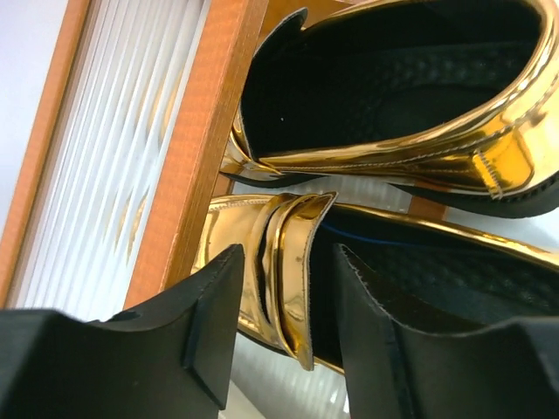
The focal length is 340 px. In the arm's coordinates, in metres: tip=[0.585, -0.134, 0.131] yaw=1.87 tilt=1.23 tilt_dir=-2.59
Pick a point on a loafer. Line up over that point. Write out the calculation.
Loafer: at (290, 235)
Where the gripper would land: (285, 253)
Offset right in the image ≈ -0.003 m
Offset up in the image ≈ 0.010 m
Image right, in the arm's axes = (cos(yaw), sin(yaw)) = (cos(1.87), sin(1.87)) = (-0.295, 0.956)
Image up, in the arm's axes = (-sin(yaw), cos(yaw)) = (-0.956, -0.295)
Move = offset right × image right + offset up × image up = -0.003 × (-0.295, 0.956) + 0.010 × (-0.956, -0.295) = (-0.009, -0.006) m
Target = tip + move = (0.585, -0.134) + (-0.009, -0.006) = (0.576, -0.140) m
Distance to move = √((-0.009)² + (-0.006)²) = 0.011 m
Lined up before the move (within 0.02 m)? 0.011 < 0.02, so yes
